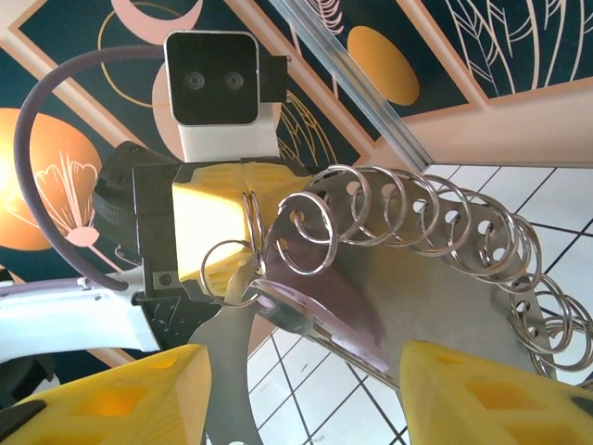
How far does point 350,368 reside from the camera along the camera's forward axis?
0.520 meters

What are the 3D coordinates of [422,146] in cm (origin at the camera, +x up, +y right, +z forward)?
(17.6, 28.1, 80.9)

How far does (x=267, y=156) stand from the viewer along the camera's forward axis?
0.193m

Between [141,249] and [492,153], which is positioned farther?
[492,153]

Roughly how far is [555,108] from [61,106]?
2.589 ft

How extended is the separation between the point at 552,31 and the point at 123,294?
499mm

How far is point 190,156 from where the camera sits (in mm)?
184

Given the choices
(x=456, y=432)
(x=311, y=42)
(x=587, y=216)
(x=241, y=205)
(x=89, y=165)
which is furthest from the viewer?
(x=311, y=42)

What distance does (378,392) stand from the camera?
17.85 inches

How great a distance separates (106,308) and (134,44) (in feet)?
1.891

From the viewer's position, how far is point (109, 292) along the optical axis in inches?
11.47

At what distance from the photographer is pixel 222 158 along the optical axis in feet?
0.613

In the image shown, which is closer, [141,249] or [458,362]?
[458,362]

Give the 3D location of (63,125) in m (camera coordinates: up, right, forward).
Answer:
(0.186, -0.430, 0.669)

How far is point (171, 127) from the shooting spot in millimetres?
717

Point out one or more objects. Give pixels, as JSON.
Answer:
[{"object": "pale lilac key", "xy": [315, 324]}, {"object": "small ring", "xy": [227, 274]}, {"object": "keyring", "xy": [447, 252]}]

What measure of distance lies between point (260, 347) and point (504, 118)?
60.9 centimetres

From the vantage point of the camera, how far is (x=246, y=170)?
0.153 metres
